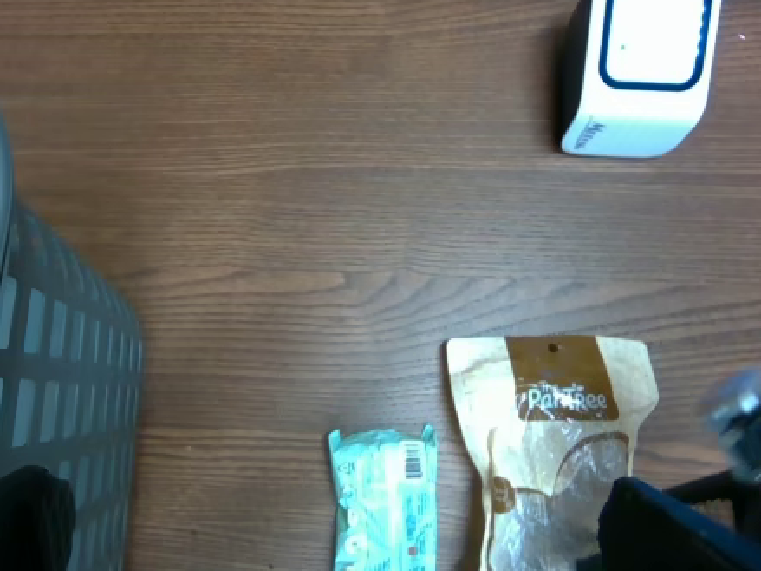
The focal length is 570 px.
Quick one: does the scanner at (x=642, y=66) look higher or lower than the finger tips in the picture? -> higher
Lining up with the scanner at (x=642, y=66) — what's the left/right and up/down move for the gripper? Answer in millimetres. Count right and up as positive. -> [218, 48]
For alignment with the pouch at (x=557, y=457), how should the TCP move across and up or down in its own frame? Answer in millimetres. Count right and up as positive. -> [153, -189]
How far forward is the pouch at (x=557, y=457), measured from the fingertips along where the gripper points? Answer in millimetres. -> 225
